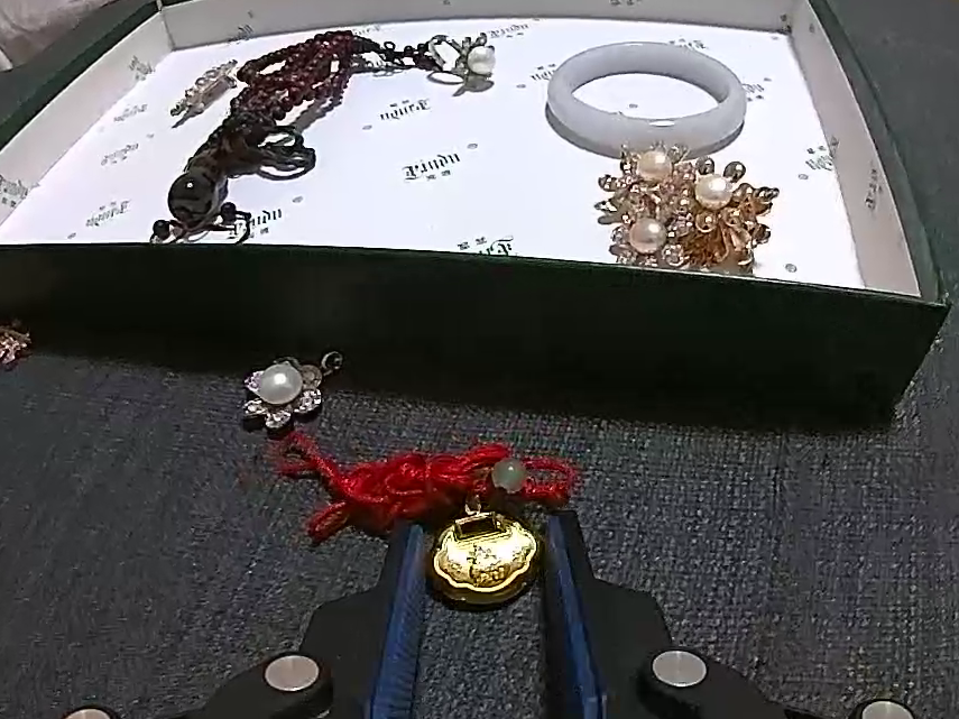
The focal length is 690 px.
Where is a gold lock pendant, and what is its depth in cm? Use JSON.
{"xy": [483, 568], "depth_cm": 12.1}
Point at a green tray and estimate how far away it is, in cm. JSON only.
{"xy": [366, 304], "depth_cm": 14.7}
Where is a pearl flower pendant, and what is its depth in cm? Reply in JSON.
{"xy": [282, 390], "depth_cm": 15.3}
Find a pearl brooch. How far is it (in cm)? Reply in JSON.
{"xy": [685, 209], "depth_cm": 16.3}
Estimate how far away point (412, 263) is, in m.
0.133
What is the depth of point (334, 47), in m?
0.260
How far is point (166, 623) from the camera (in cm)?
12.5
